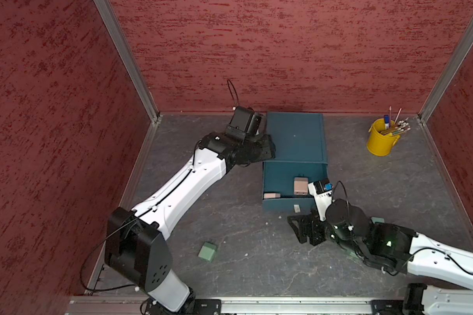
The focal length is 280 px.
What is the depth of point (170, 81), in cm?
113.8
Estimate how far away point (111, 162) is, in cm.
95.5
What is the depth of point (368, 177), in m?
1.04
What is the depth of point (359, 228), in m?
0.54
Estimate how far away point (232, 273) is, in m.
0.82
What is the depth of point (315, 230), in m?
0.65
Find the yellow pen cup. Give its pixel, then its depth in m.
(379, 144), 1.059 m
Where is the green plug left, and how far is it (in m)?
(208, 251), 0.842 m
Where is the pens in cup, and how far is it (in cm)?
(397, 126), 97.3 cm
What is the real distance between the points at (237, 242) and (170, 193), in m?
0.46
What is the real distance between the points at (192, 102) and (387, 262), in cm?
98.2
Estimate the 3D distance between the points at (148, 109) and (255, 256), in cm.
77.7
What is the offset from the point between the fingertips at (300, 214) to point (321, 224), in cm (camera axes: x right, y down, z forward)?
4.1, -0.2, -9.8
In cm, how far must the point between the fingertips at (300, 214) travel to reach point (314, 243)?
11.3
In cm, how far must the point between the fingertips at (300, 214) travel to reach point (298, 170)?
15.7
